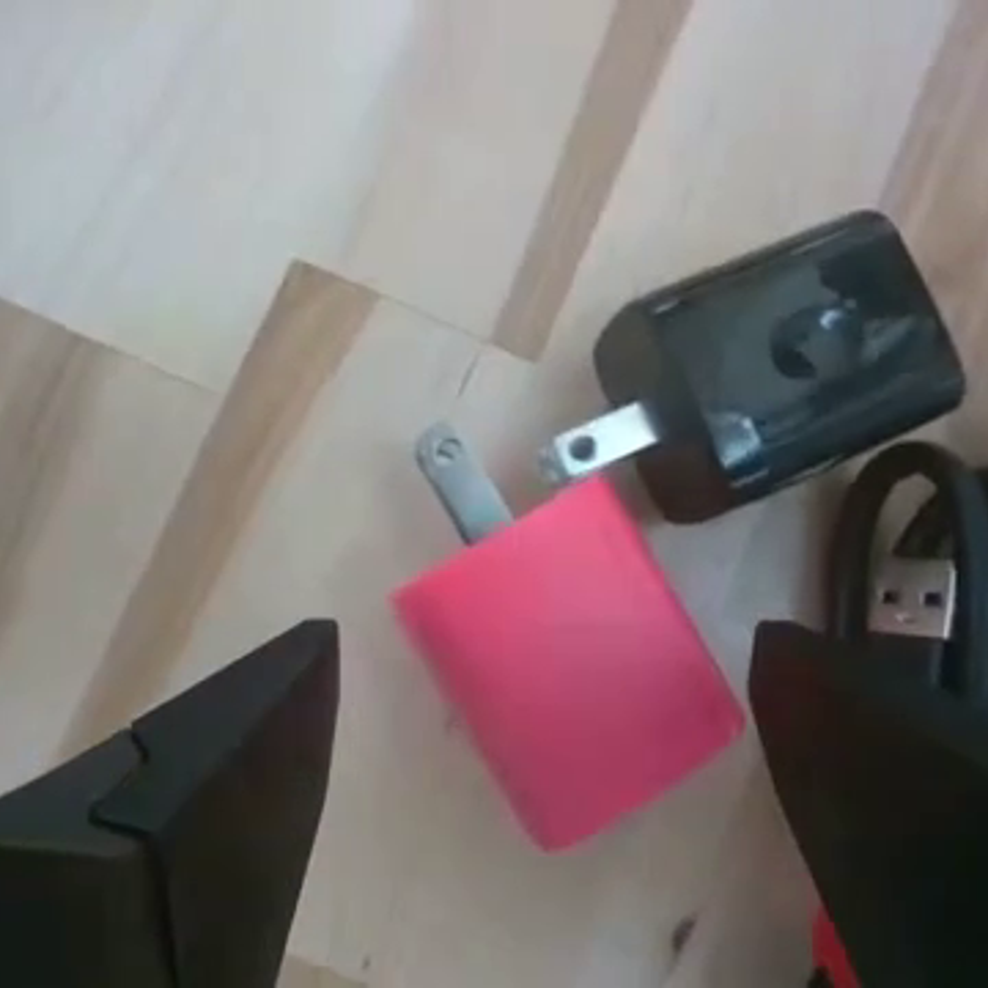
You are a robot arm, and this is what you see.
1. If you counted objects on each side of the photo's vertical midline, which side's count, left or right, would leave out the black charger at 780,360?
Left
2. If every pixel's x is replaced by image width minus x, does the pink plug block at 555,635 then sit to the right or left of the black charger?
Right
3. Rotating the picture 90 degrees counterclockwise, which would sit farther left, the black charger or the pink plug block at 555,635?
The black charger
